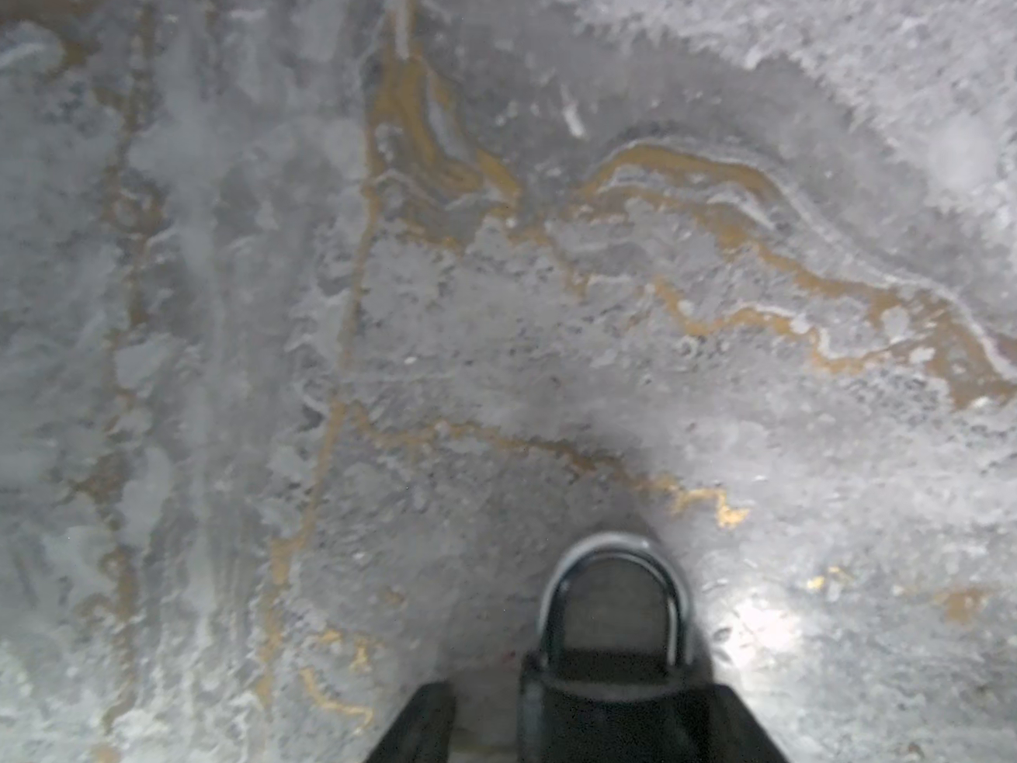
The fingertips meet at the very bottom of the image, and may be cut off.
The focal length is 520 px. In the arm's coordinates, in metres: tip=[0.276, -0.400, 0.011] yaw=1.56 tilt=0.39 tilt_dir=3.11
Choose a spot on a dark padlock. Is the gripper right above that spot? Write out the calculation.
Dark padlock: pixel (608, 708)
Going straight down, the gripper lands at: (572, 725)
Gap right in the image ~ 0.006 m
Gap up in the image ~ 0.008 m
Image right, in the arm's axes = (cos(yaw), sin(yaw)) = (cos(1.56), sin(1.56)) = (0.011, 1.000)
Image up, in the arm's axes = (-sin(yaw), cos(yaw)) = (-1.000, 0.011)
Move = gap right * image right + gap up * image up = 0.006 * (0.011, 1.000) + 0.008 * (-1.000, 0.011) = (-0.008, 0.006) m
Goal = tip + move = (0.276, -0.400) + (-0.008, 0.006) = (0.268, -0.394) m
Length of the move = sqrt((-0.008)**2 + 0.006**2) = 0.010 m
Lined up (within 0.02 m)? 0.010 < 0.02, so yes
